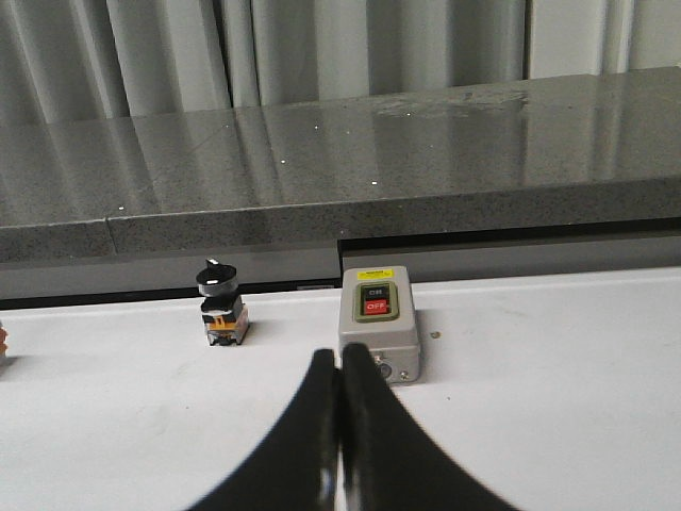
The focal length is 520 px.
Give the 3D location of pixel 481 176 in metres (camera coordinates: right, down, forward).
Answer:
(0.142, -0.066, 0.516)

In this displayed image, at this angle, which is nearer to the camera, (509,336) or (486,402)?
(486,402)

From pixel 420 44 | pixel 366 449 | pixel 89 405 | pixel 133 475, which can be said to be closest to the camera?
pixel 366 449

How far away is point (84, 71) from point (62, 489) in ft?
3.140

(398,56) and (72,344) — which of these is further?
(398,56)

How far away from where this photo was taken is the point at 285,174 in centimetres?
59.5

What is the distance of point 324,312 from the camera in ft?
1.628

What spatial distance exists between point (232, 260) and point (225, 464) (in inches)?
9.12

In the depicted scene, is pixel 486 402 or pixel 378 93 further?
pixel 378 93

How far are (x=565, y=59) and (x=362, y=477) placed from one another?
1.101 m

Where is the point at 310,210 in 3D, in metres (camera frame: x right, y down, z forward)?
(-0.025, -0.031, 0.494)

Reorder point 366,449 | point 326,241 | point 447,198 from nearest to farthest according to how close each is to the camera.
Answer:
point 366,449 → point 447,198 → point 326,241

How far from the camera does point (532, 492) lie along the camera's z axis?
0.299 metres

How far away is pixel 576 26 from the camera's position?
38.62 inches

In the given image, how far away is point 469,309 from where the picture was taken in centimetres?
47.5

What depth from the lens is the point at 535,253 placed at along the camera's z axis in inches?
20.15

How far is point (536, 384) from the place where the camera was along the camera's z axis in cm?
37.8

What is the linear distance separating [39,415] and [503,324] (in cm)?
37.7

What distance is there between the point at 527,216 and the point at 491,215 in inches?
1.28

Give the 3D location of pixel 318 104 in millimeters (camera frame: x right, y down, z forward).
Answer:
(-35, -265, 1007)

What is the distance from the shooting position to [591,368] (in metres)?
0.388

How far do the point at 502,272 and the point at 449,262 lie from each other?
2.10 inches

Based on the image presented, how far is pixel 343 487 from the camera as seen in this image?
95 millimetres
